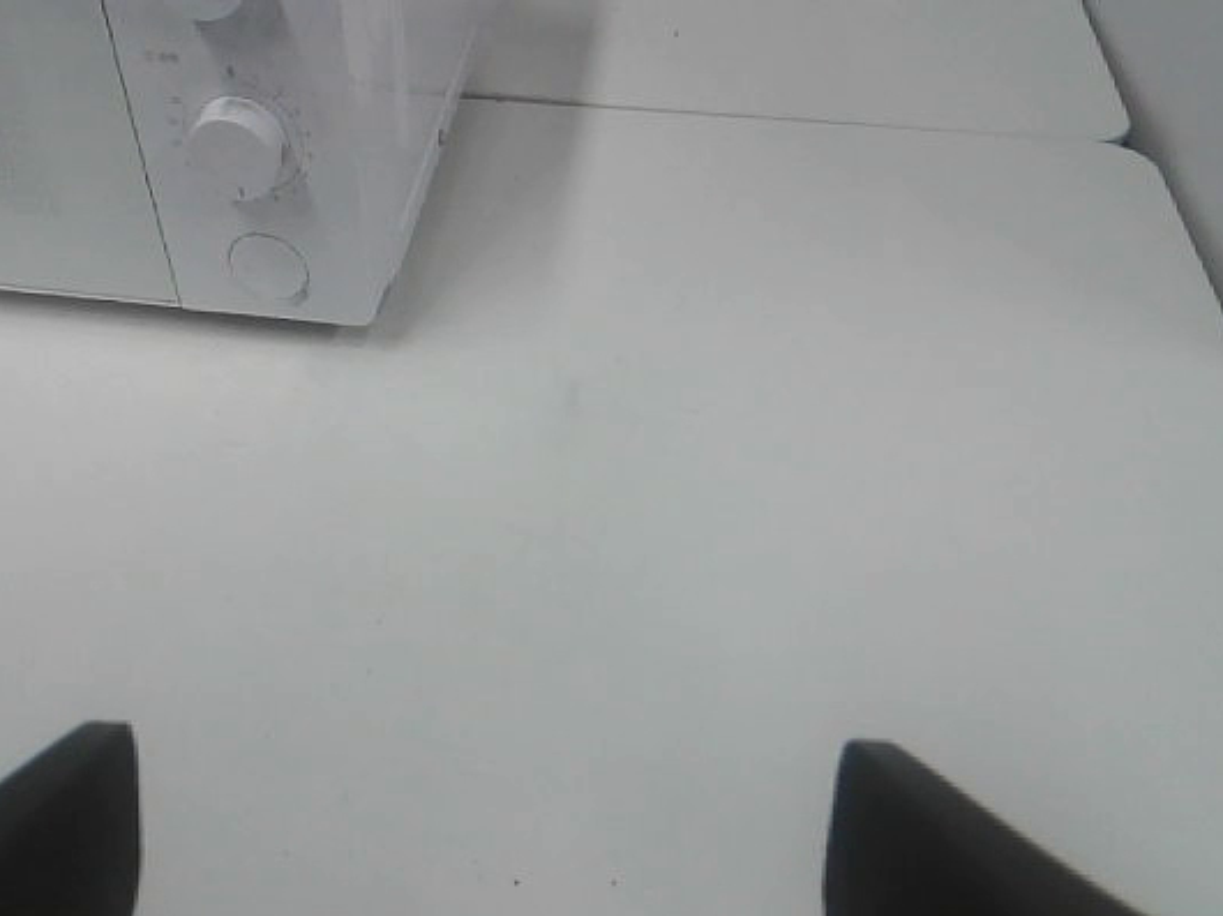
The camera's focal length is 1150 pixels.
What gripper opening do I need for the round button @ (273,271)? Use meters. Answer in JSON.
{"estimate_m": 0.035}
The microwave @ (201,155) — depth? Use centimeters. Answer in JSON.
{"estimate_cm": 45.7}
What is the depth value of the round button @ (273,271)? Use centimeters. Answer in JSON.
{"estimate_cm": 51.2}
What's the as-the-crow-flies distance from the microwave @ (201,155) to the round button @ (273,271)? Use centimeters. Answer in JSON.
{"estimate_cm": 6.7}
